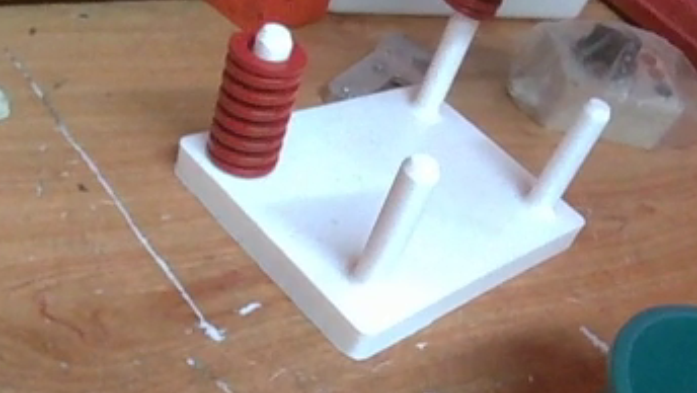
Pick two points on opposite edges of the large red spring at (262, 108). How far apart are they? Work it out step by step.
True size ≈ 2.7 cm
Endpoints: (220, 98), (289, 115)
Apparent size = √((289 − 220)² + (115 − 98)²) = 71 px
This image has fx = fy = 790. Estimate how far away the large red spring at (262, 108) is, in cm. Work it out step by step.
Distance from the camera = focal length × true size / apparent size = 790 × 2.7 / 71 = 30.0 cm
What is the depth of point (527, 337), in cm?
33.5
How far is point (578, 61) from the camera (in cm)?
46.5
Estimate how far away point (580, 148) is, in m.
0.349
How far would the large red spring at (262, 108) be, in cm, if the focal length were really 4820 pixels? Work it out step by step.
Distance from the camera = focal length × true size / apparent size = 4820 × 2.7 / 71 = 183.3 cm
